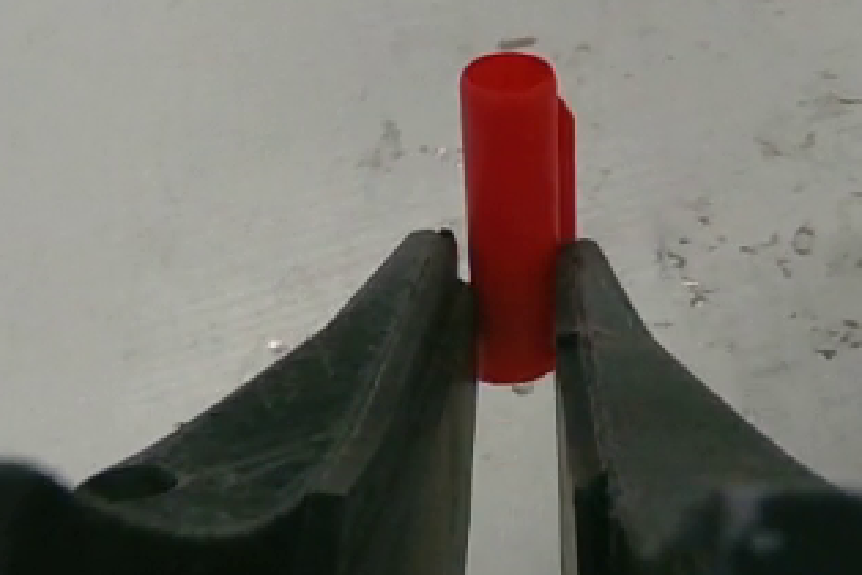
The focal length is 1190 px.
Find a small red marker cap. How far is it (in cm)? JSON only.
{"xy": [513, 173], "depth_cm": 13.5}
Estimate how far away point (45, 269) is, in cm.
37.5
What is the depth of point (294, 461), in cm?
7.9
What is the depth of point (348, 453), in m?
0.080
